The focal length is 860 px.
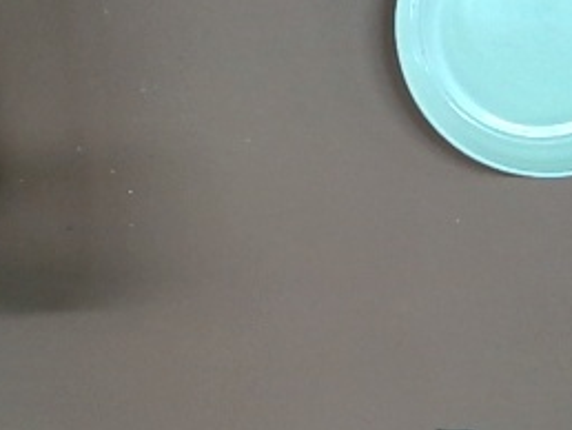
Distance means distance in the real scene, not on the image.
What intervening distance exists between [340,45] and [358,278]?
0.527ft

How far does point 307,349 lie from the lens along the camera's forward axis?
0.62m

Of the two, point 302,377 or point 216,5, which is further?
point 302,377

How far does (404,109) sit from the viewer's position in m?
0.57

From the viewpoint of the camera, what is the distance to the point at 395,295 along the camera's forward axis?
1.988 feet

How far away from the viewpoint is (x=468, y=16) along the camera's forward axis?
54.9cm

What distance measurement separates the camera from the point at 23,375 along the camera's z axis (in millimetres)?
625

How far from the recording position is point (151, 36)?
557 millimetres

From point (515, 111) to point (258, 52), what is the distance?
0.17 m

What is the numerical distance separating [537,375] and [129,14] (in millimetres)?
375

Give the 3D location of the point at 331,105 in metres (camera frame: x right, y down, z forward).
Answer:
(0.030, -0.073, 0.569)

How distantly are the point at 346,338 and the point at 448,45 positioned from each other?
21.4 cm

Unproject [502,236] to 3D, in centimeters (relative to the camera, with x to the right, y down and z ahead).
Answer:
(14.5, 1.3, 59.4)

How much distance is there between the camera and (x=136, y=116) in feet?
1.88

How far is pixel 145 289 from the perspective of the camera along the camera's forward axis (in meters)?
0.61

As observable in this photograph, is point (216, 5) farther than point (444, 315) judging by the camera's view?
No

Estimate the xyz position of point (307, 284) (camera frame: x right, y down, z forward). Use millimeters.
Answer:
(14, 47, 604)

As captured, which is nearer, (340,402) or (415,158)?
(415,158)

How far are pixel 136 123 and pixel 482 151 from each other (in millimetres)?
229

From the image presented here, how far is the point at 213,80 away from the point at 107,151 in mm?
88

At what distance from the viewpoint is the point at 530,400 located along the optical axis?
0.63 m
